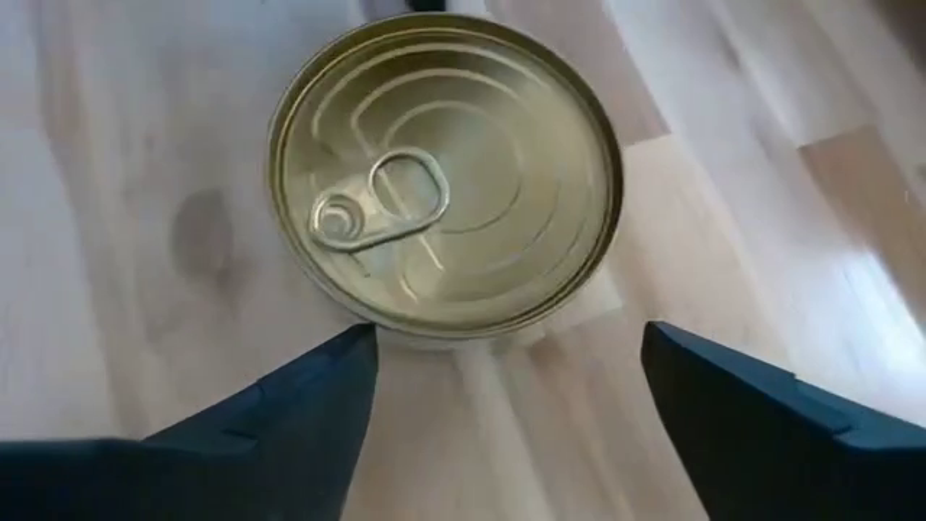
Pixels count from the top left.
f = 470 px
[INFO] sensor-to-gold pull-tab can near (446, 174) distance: 12 centimeters
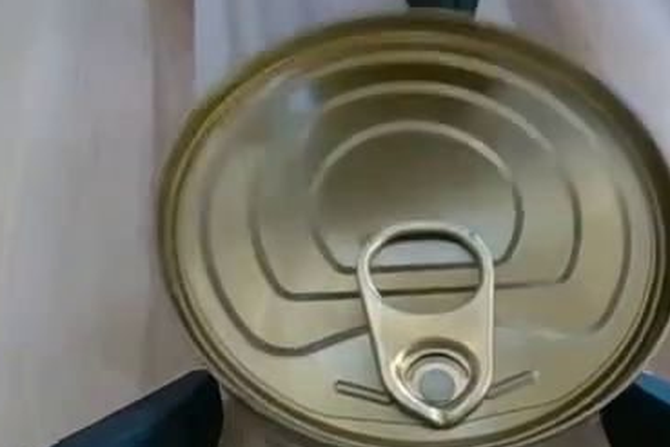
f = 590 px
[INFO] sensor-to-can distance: 9 centimeters
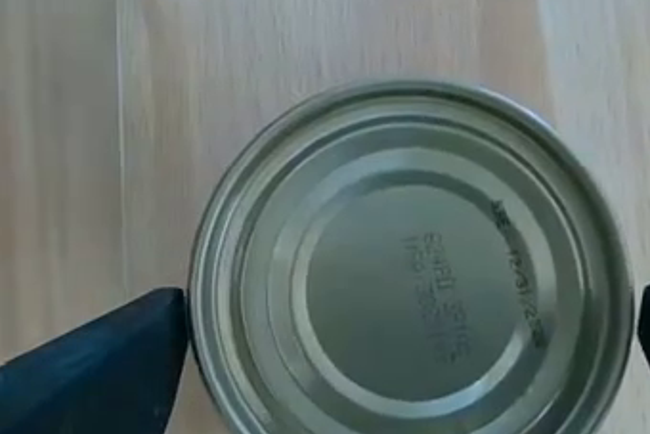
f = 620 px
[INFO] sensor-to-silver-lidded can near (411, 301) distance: 11 centimeters
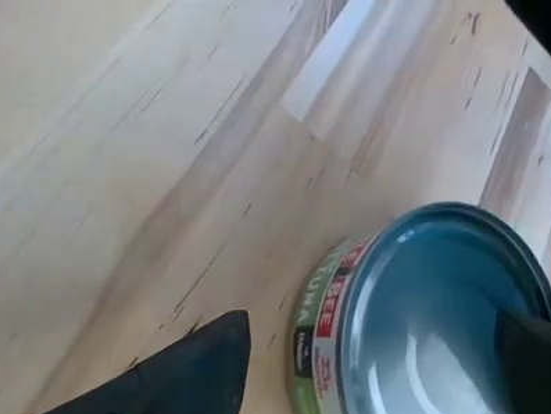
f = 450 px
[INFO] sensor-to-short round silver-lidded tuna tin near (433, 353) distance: 12 centimeters
